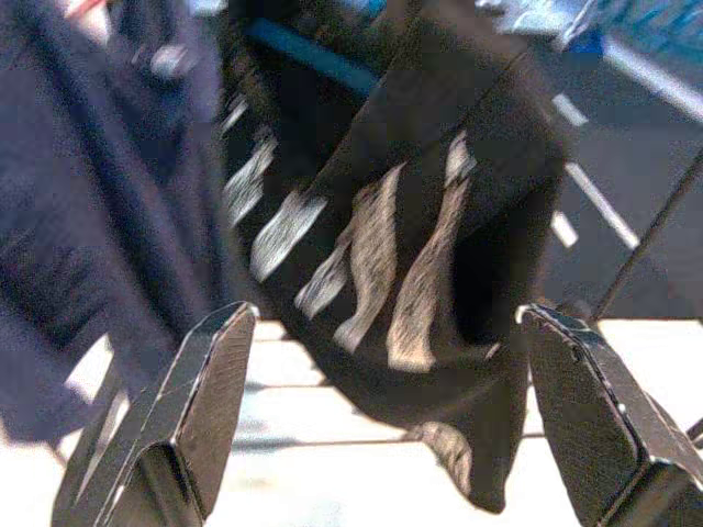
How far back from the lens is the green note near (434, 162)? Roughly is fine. green note not visible
Give a pixel on a black garment, and its distance along the optical axis in cm. (385, 251), 29cm
